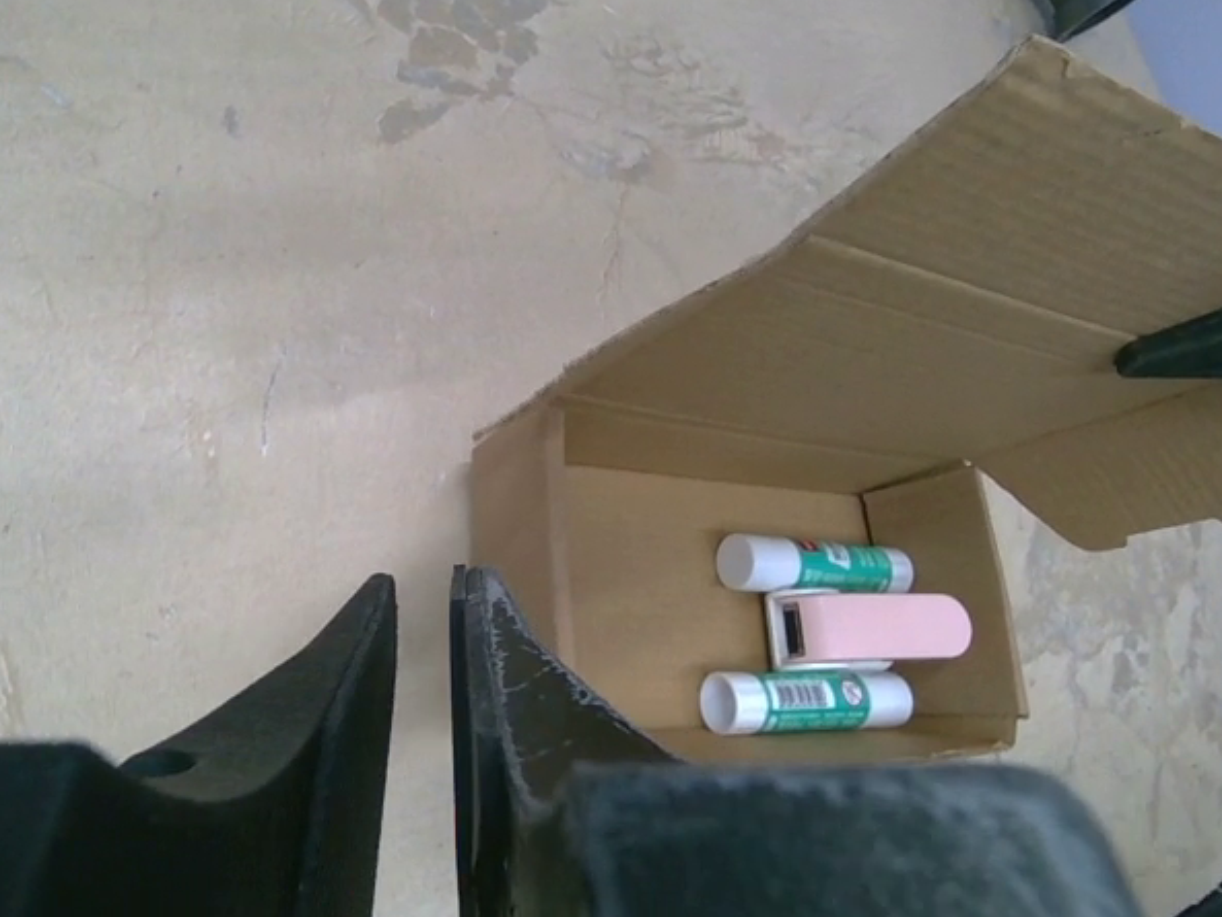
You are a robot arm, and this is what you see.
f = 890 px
Operator: Can you tell whether the pink block is broader than 2 inches? Write 1 for yes and 0 for no.
Robot: 0
Operator: Please estimate the real-world length of the pink block, taking its longest visible dimension.
Robot: It's 2.8 inches long.
